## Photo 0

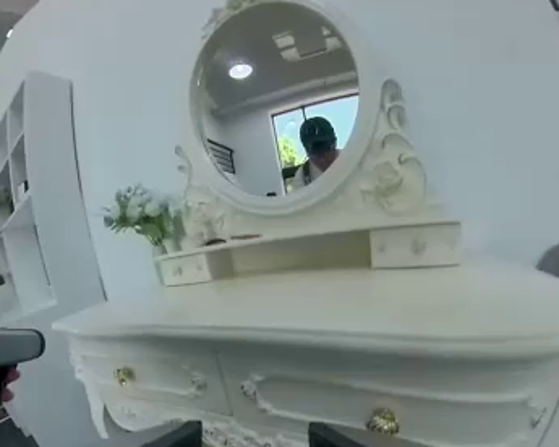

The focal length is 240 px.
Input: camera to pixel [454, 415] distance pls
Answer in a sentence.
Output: Pixel [454, 415] sits about 0.150 meters away.
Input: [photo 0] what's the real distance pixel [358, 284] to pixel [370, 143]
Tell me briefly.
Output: Best guess: 0.348 meters.
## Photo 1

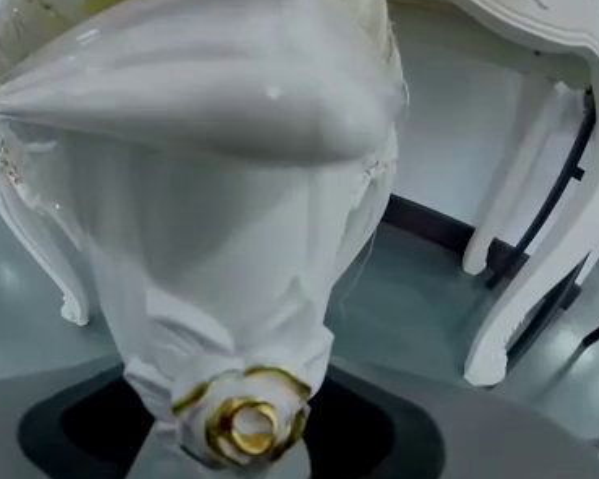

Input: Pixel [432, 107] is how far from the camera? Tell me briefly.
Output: Looks like 0.619 meters.
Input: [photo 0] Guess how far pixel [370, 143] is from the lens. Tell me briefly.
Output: Looks like 0.570 meters.
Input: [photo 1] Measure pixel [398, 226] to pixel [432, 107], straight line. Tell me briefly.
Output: Straight line: 0.380 meters.
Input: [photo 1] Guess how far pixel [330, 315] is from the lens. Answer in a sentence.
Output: It's 0.604 meters away.
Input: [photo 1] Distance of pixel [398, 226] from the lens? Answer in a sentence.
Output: Pixel [398, 226] sits about 0.848 meters away.
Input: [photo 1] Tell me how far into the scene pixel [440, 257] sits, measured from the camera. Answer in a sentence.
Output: Its depth is about 0.785 meters.
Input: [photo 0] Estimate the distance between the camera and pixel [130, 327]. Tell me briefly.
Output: Depth: 0.303 meters.
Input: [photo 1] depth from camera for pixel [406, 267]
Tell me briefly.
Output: Depth: 0.740 meters.
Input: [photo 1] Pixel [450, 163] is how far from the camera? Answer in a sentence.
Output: The depth is 0.682 meters.
